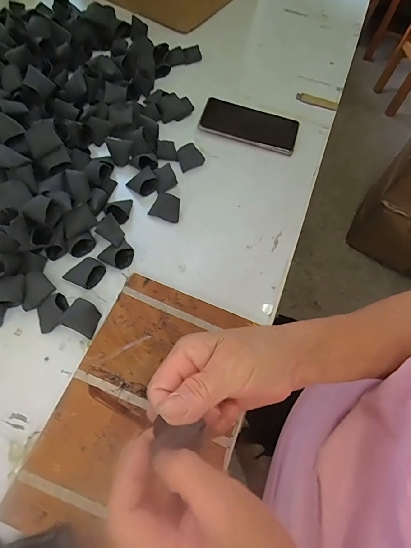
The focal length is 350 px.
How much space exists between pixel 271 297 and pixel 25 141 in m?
0.38

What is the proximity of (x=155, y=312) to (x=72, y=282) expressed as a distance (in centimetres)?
11.2

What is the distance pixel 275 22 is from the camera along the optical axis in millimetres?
777

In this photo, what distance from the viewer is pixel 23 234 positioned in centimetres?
38.9

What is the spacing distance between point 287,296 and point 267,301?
888 mm

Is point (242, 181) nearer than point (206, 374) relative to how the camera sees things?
No

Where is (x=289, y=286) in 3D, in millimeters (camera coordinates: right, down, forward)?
(316, 47, 1323)

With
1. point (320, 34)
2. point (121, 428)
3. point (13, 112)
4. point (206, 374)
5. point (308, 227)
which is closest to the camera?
point (206, 374)

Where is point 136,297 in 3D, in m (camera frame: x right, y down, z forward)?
(-0.084, 0.028, 0.421)

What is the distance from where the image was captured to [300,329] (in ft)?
0.86

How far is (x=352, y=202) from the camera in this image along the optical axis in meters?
1.57

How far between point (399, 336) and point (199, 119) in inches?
17.87

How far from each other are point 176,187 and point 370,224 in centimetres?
97.3

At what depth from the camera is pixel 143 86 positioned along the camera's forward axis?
59.3cm

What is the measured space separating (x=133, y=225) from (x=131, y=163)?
114 mm

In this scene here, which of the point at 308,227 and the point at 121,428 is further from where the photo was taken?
the point at 308,227

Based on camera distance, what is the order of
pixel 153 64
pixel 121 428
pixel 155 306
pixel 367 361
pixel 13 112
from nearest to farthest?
pixel 367 361 → pixel 121 428 → pixel 155 306 → pixel 13 112 → pixel 153 64

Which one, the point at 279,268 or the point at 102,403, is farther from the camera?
the point at 279,268

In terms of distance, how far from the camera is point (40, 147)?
1.482 feet

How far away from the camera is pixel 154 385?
22.4 centimetres

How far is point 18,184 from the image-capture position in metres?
0.42

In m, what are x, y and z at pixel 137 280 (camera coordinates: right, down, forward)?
(-0.085, 0.008, 0.430)

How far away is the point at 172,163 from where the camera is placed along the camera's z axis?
1.748ft
